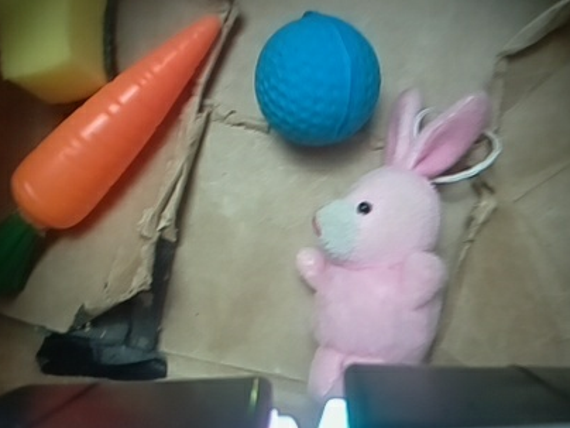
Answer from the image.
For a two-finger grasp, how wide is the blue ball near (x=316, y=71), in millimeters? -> 39 mm.
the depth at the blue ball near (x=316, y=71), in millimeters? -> 137 mm.
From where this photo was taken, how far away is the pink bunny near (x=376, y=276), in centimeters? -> 13.9 cm.
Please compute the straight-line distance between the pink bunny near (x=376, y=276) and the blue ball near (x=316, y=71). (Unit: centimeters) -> 6.3 cm.
